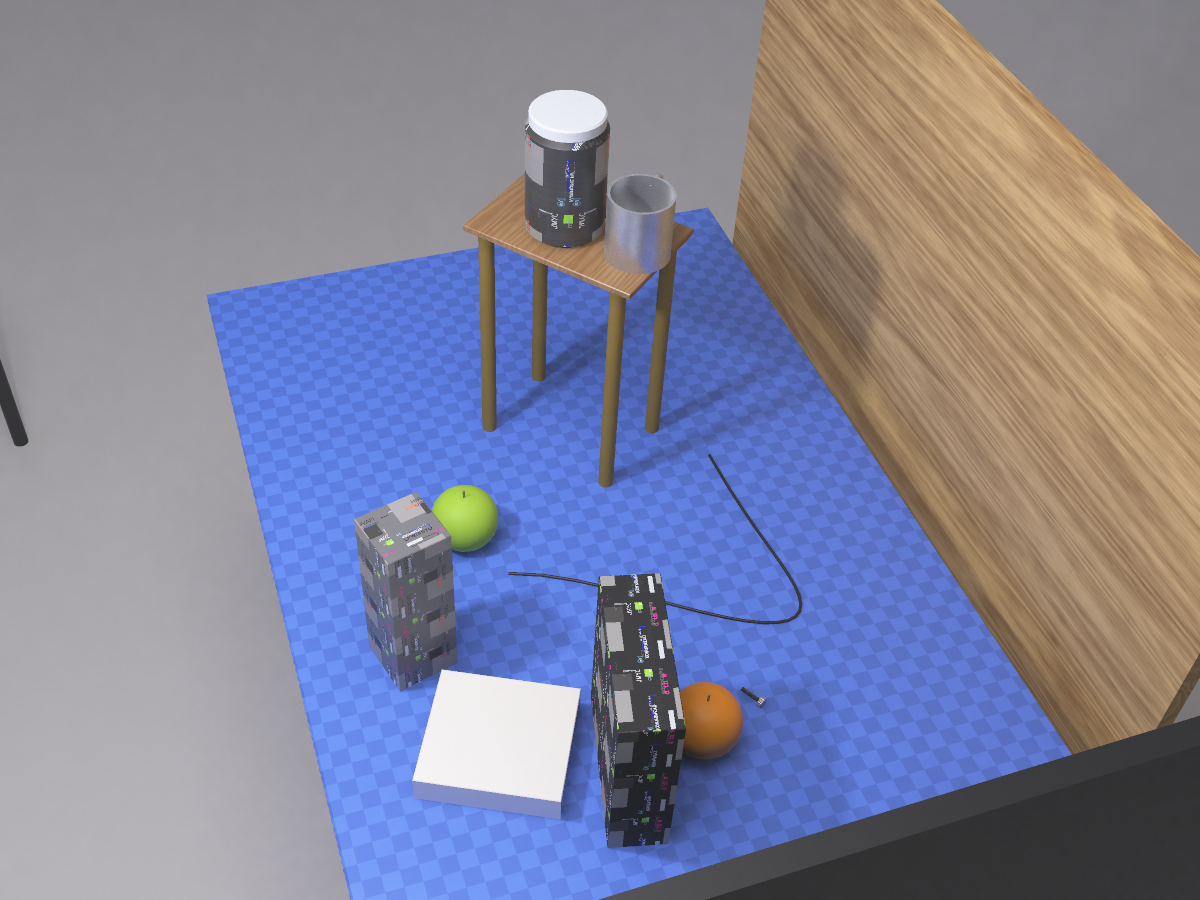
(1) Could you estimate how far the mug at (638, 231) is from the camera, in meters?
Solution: 1.46 m.
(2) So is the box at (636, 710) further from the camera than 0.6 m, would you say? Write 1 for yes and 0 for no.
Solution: 1
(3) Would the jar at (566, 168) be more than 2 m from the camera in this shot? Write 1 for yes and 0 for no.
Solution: 0
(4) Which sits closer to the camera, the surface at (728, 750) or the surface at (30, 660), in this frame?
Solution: The surface at (728, 750).
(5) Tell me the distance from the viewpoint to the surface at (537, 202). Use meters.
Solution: 1.49 m.
